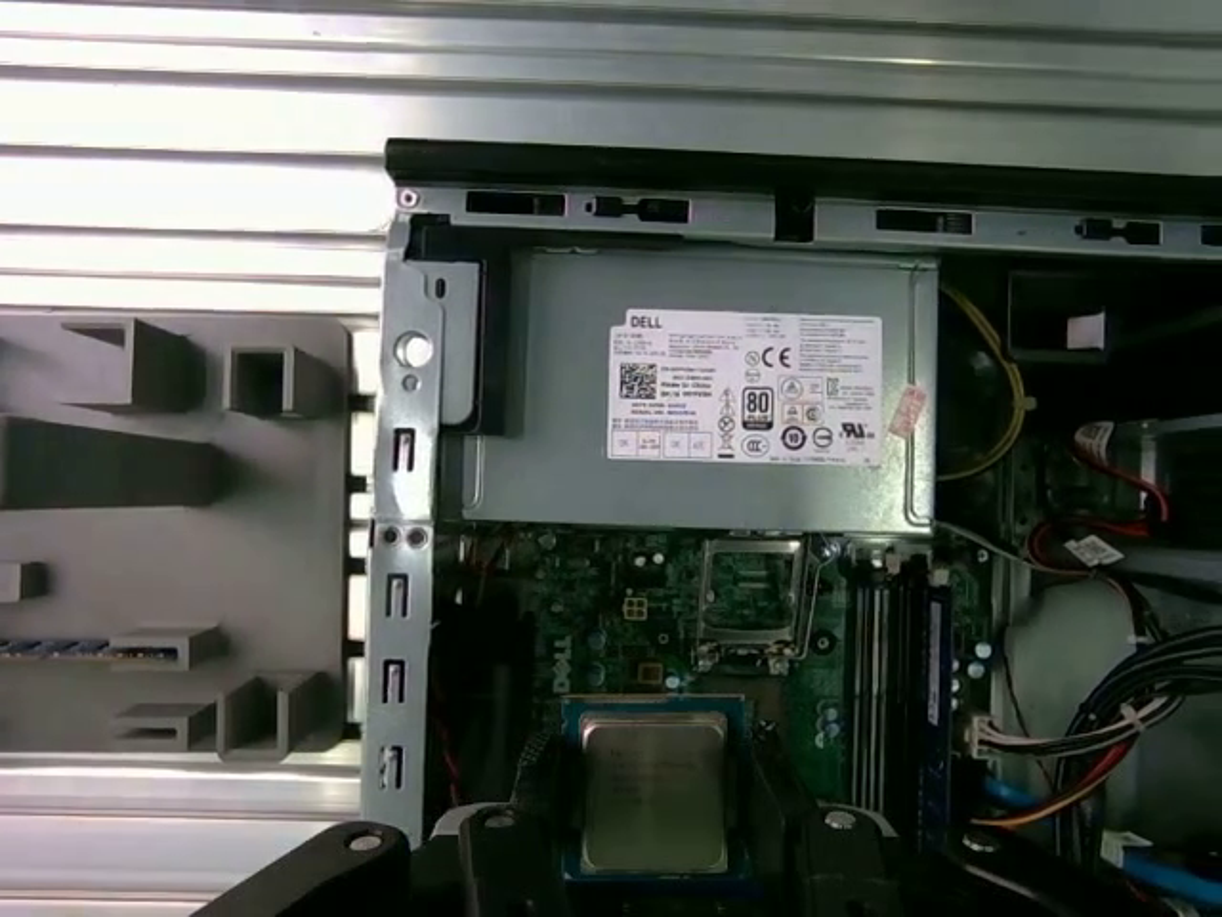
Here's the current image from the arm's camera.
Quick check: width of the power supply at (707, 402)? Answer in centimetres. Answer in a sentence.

The power supply at (707, 402) is roughly 7.9 cm across.

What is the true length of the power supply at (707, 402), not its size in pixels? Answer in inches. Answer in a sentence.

At its longest, the power supply at (707, 402) measures roughly 4.8 in.

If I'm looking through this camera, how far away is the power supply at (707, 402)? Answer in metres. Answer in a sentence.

The camera is separated from the power supply at (707, 402) by 0.213 m.

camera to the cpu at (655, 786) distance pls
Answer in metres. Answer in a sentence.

Along the camera's viewing axis, the cpu at (655, 786) is 0.150 m out.

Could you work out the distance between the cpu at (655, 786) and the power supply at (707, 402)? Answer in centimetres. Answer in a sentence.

Between the cpu at (655, 786) and the power supply at (707, 402), the distance is 10.5 cm.

